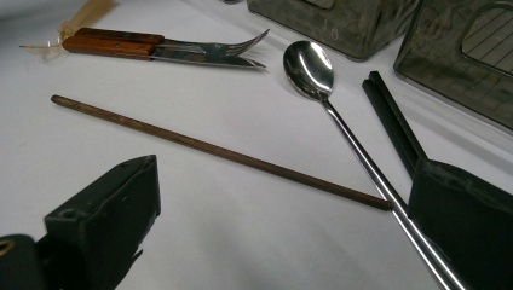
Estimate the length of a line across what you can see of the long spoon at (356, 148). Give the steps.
Actual span ≈ 16.4 cm
Edge pixels: (293, 43), (432, 272)
Span in pixels = sqrt((432 - 293)^2 + (272 - 43)^2) = 268 px
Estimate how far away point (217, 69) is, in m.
0.222
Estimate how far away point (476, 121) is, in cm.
16.6
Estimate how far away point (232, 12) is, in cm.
28.6
